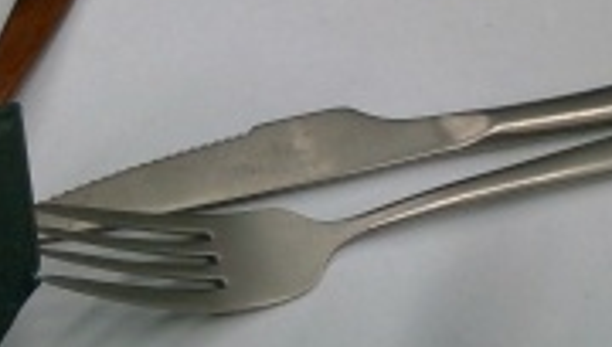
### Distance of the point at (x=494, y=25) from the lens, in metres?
0.222

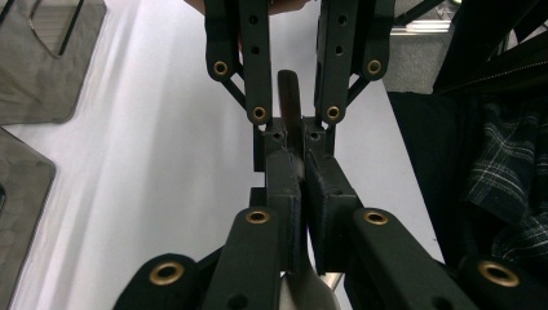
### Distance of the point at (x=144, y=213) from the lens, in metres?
0.189

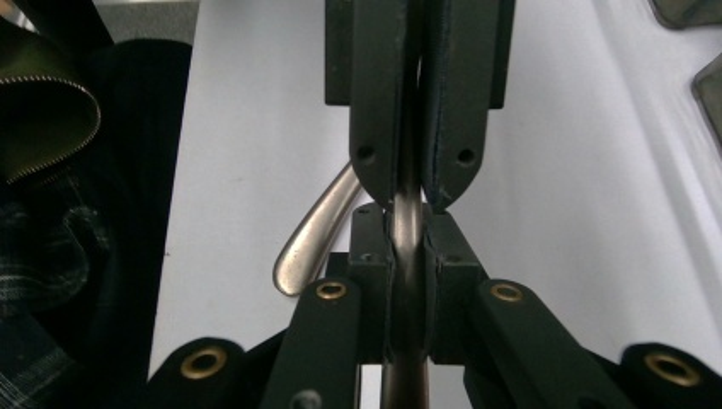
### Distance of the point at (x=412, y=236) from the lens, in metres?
0.085

